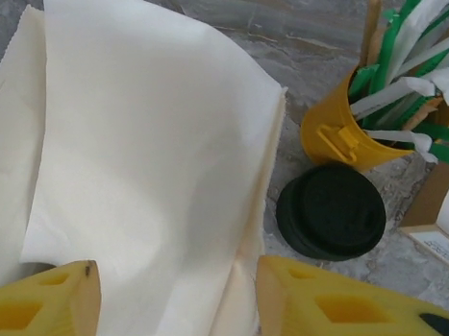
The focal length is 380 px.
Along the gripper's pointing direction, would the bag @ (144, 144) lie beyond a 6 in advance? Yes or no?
No.
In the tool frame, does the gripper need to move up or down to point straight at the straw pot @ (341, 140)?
Down.
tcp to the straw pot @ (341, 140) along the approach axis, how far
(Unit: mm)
231 mm.
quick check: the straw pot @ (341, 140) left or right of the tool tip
Right.
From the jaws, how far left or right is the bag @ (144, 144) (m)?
0.014 m left.
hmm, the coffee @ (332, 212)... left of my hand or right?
Right.
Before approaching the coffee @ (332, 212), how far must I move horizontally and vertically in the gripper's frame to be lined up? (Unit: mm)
142 mm right, then 135 mm down.
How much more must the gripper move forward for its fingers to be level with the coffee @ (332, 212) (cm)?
20.5 cm.
